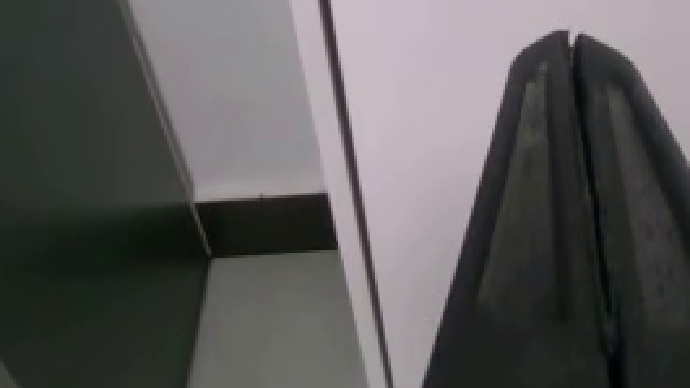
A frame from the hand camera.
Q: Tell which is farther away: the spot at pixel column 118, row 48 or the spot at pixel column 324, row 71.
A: spot at pixel column 118, row 48
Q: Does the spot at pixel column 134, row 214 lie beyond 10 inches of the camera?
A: yes
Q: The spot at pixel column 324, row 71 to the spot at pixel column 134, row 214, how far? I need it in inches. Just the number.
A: 14.2
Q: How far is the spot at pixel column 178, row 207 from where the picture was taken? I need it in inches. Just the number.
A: 29.4
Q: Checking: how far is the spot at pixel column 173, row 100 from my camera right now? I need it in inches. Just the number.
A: 27.9
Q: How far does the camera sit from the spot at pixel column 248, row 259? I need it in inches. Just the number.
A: 32.3
